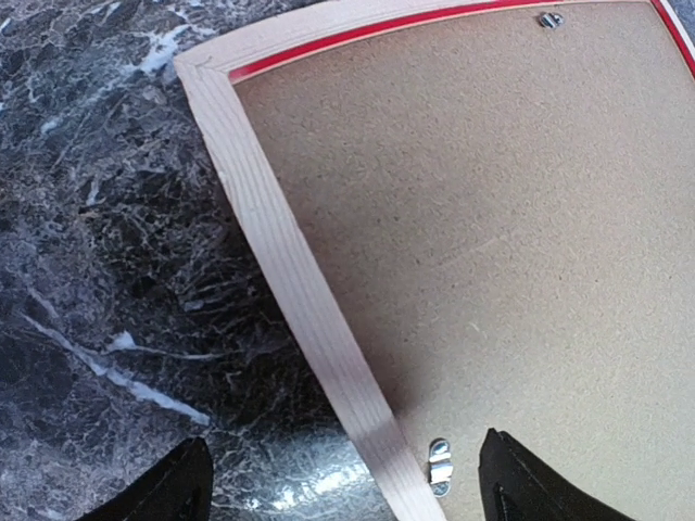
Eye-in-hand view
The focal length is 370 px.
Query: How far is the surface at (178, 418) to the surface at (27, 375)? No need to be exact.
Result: 7 centimetres
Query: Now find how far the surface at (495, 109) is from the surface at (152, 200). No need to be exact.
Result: 13 centimetres
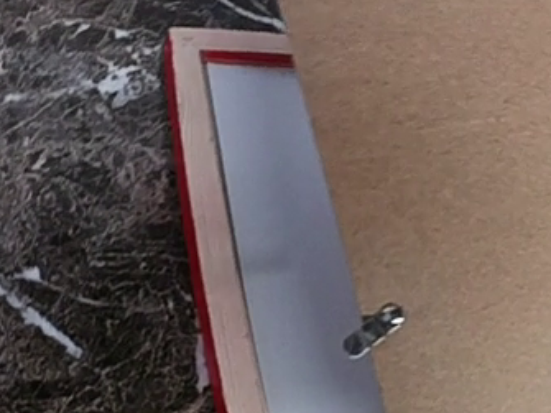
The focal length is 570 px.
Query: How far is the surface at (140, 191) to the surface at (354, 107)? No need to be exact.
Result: 12 centimetres
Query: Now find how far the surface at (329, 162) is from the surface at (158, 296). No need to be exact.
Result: 11 centimetres
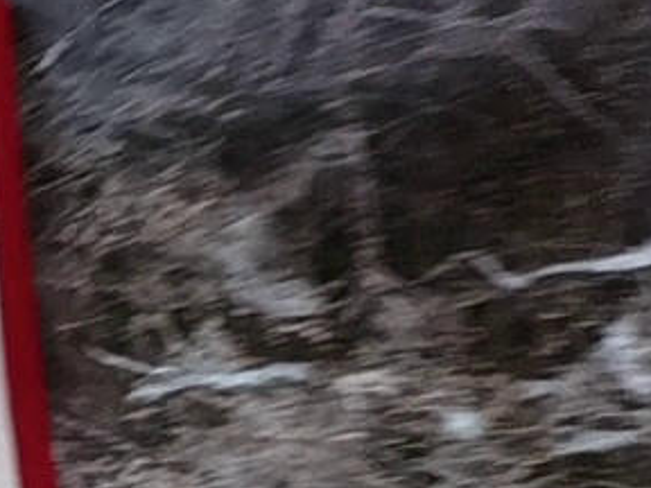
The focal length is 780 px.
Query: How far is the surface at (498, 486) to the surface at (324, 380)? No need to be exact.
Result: 5 centimetres
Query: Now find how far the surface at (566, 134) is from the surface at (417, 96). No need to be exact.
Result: 4 centimetres
